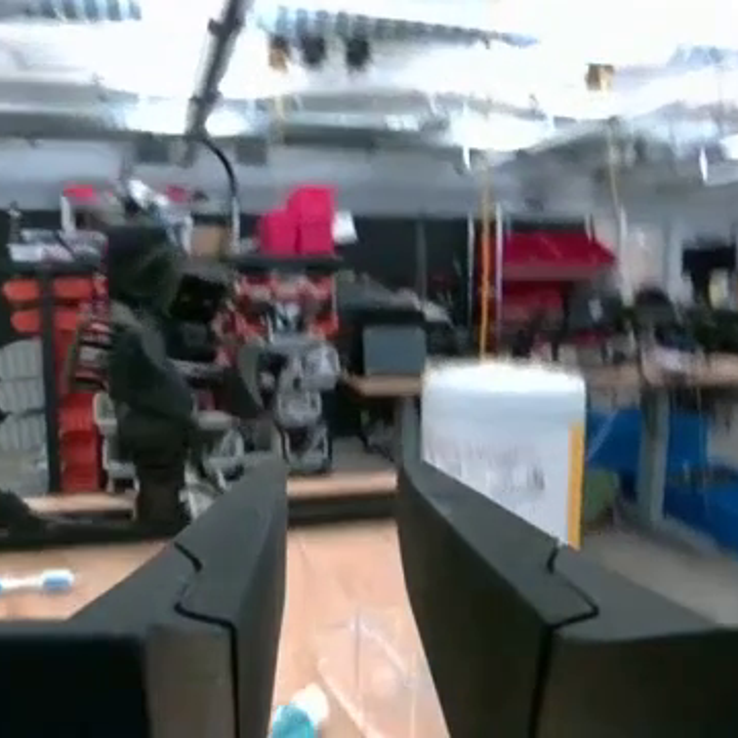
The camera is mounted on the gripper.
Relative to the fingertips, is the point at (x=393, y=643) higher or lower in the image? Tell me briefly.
The point at (x=393, y=643) is lower in the image.
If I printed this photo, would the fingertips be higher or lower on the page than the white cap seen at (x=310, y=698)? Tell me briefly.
In the photo, the fingertips appear higher than the white cap seen at (x=310, y=698).
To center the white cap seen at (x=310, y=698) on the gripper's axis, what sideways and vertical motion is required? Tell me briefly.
Shift 10 millimeters to the right and 284 millimeters down.
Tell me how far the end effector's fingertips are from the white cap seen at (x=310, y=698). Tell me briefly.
It's 361 millimeters.
